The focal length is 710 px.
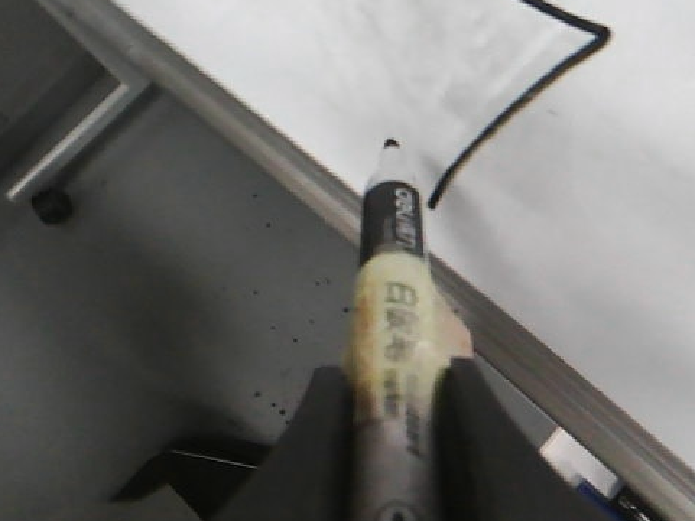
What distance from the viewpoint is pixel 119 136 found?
135.7 centimetres

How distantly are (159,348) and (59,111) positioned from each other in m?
0.509

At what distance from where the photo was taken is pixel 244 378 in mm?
1164

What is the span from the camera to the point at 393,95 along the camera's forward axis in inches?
8.84

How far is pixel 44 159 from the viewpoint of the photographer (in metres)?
1.349

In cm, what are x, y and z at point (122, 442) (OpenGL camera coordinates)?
(-35.7, -28.8, -117.3)

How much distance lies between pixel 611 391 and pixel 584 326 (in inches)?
0.88

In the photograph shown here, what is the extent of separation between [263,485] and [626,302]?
0.487 ft

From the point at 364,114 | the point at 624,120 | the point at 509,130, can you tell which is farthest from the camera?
the point at 364,114

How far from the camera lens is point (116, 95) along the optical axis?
1.320 m

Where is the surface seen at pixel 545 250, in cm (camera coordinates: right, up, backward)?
(6.0, 0.3, -21.0)

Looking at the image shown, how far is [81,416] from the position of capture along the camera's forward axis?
120.3 centimetres

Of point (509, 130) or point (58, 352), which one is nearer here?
point (509, 130)

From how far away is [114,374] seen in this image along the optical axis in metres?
1.215

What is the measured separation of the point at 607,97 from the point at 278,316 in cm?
103.4

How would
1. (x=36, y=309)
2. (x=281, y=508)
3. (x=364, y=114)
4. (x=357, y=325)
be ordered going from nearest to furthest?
(x=281, y=508) < (x=357, y=325) < (x=364, y=114) < (x=36, y=309)

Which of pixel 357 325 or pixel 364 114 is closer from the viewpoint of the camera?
pixel 357 325

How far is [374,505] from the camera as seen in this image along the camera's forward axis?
0.095 m

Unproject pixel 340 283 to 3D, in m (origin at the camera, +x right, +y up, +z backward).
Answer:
(-0.012, -0.038, -1.179)

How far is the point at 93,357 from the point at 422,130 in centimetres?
112.6

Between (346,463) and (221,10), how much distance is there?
0.682 ft

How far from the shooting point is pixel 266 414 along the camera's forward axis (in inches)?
44.77

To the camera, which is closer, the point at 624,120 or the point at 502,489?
the point at 502,489
